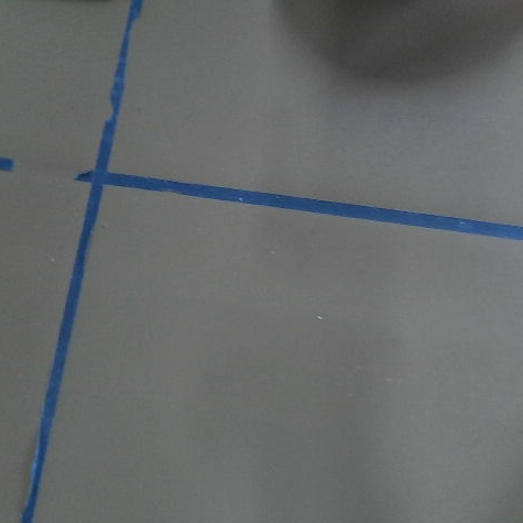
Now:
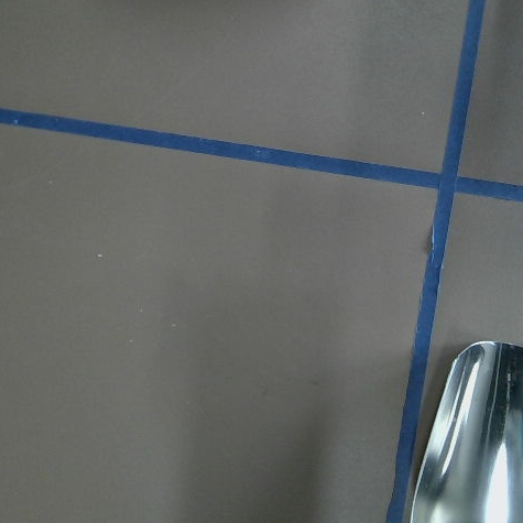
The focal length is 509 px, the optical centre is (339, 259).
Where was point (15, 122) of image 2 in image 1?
[240, 200]
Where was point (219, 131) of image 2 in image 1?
[425, 205]
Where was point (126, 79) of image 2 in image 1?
[339, 161]
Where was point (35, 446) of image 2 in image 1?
[264, 492]
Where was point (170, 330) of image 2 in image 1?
[386, 384]
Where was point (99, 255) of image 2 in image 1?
[319, 317]
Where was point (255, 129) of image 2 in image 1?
[458, 203]
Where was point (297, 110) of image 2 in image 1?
[495, 186]
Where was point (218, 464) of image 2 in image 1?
[435, 507]
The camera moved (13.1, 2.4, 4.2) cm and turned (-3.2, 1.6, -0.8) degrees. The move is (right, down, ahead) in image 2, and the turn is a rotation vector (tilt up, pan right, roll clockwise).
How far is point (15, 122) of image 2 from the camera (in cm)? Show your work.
Match in image 1: (240, 200)
Lens distortion: small
Corrected for the turn = (240, 200) rotated by (3.2, -1.6, 0.8) degrees = (225, 169)
Parallax in x = 225 - 15 = 210 px
Pixels from centre = 225 - 339 = -114 px
Depth = (focal length * move right - pixels from centre * move ahead) / parallax = (509 * 13.1 - (-114) * 4.2) / 210 = (6667.9 - (-478.8)) / 210 = 7146.7 / 210 = 34.0 cm
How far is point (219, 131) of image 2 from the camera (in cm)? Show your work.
Match in image 1: (425, 205)
Lens distortion: small
Corrected for the turn = (425, 205) rotated by (3.2, -1.6, 0.8) degrees = (412, 177)
Parallax in x = 412 - 219 = 193 px
Pixels from centre = 412 - 339 = 73 px
Depth = (focal length * move right - pixels from centre * move ahead) / parallax = (509 * 13.1 - 73 * 4.2) / 193 = (6667.9 - 306.6) / 193 = 6361.3 / 193 = 33.0 cm
